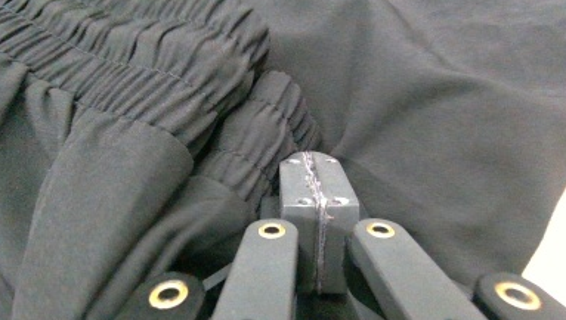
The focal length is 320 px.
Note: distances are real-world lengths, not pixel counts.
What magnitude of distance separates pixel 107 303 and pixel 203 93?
6.1 centimetres

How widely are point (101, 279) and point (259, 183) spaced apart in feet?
0.165

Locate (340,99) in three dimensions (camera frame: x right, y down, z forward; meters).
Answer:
(0.027, -0.028, 0.148)

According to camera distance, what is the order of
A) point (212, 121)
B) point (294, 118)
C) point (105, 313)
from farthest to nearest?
point (294, 118), point (212, 121), point (105, 313)

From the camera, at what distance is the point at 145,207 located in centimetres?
8.1

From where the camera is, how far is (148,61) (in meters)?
0.101

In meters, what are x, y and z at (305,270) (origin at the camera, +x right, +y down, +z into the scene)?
(0.006, 0.029, 0.083)

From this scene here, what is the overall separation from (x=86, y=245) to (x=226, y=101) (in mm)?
59

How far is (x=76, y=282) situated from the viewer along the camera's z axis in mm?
74

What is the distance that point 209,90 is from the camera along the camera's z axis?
3.90 inches

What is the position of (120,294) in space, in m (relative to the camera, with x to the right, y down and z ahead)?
(-0.038, 0.032, 0.075)

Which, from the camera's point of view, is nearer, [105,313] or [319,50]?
[105,313]

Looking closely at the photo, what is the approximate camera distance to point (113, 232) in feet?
0.252

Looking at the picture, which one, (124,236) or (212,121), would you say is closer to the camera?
(124,236)

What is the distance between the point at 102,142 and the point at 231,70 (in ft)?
0.148

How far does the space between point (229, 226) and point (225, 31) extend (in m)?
0.067

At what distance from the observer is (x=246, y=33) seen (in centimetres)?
11.5

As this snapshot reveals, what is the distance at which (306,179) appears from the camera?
0.314ft

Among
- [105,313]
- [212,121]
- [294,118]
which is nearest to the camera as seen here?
[105,313]

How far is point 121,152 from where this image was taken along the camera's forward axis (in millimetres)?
84

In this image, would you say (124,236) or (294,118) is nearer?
(124,236)

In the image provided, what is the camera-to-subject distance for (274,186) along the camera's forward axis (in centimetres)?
11.2

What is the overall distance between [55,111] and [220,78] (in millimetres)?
56
